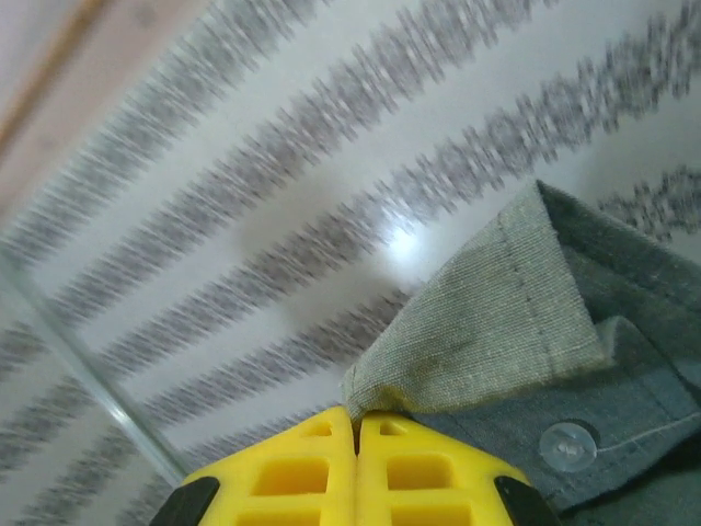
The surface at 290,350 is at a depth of 69 cm.
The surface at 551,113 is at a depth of 43 cm.
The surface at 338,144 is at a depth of 51 cm.
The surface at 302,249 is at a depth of 60 cm.
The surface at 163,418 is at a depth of 88 cm.
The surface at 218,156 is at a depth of 57 cm.
